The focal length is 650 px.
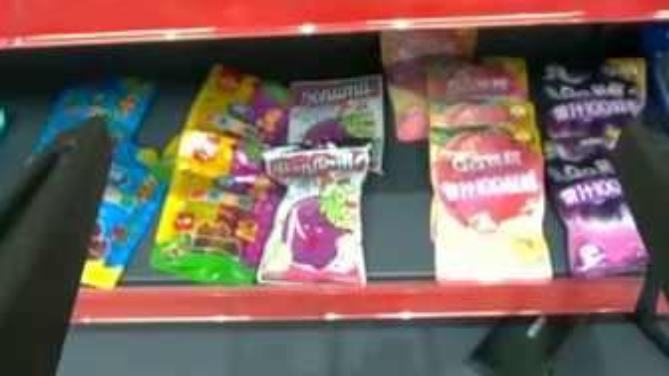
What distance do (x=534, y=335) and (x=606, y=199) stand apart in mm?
374

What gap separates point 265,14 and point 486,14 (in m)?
0.105

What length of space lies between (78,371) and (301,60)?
23.59 inches

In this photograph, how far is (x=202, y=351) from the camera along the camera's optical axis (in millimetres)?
1005

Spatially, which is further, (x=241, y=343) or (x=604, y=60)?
(x=241, y=343)

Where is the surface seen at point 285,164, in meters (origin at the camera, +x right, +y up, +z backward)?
(-0.050, 0.024, -0.683)

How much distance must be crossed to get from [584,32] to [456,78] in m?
0.160

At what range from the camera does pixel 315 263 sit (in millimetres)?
642

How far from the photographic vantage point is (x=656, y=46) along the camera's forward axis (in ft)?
2.387

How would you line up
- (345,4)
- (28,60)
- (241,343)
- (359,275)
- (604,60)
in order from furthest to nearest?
(241,343) > (28,60) > (604,60) > (359,275) > (345,4)

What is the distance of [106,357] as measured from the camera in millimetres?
1005

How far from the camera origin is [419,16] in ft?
1.009

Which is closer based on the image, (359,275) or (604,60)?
(359,275)

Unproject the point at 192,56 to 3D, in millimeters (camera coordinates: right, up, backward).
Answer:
(-177, 163, -805)

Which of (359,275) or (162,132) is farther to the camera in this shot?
(162,132)

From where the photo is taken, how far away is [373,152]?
70.0 cm

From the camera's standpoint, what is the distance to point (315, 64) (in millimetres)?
792

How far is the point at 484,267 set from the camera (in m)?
0.644

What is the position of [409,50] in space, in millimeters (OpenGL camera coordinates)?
(88, 159, -756)

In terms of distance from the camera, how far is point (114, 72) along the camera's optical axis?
0.808 m

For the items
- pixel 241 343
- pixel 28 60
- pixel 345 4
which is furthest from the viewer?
pixel 241 343

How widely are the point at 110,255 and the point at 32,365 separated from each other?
1.981 ft
